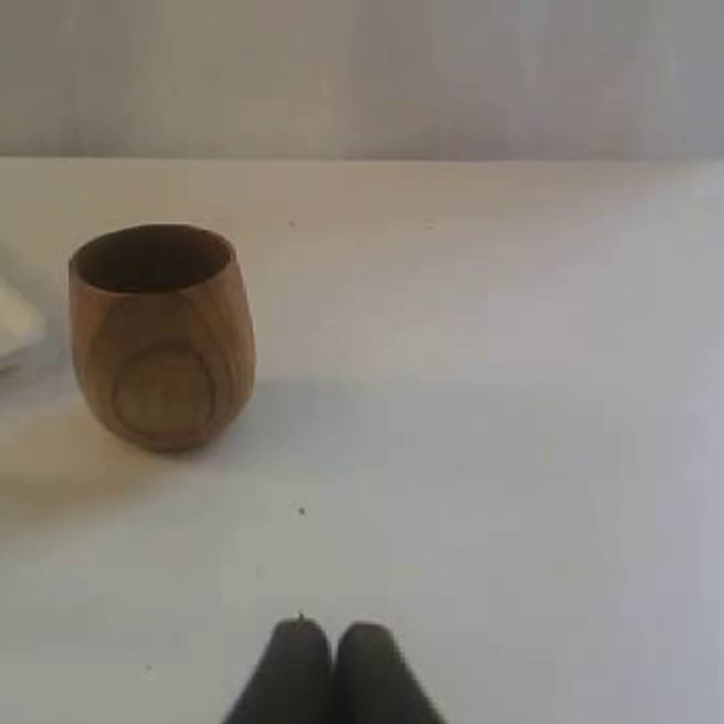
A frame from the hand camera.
### If the wooden cup were shoved to the left across the picture, would it head toward the middle or the edge?
Options: the edge | the middle
the edge

### Sliding the camera sideways to centre the wooden cup, which way should it move, right or left?
Options: left | right
left

